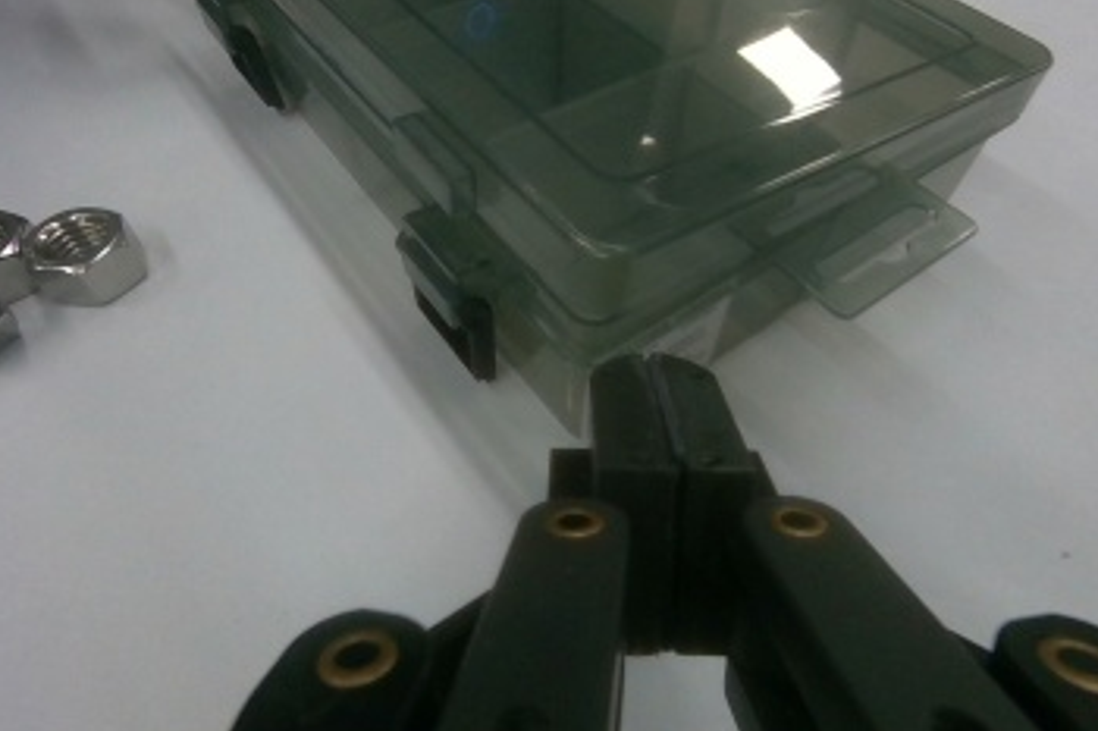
Before I do anything, I need to know how wide the nut at (x=83, y=246) is. In cm, please.
=> 2.3 centimetres
Out of the box at (x=622, y=214) and the nut at (x=83, y=246), which one is the farther away?
=> the nut
